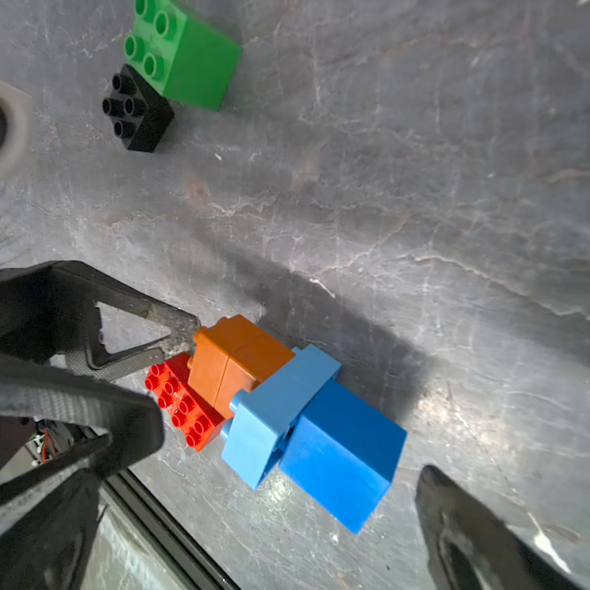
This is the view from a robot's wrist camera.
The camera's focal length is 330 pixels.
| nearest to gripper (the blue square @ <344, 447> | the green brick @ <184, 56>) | The blue square. |
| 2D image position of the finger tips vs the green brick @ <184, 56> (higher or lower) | Lower. |
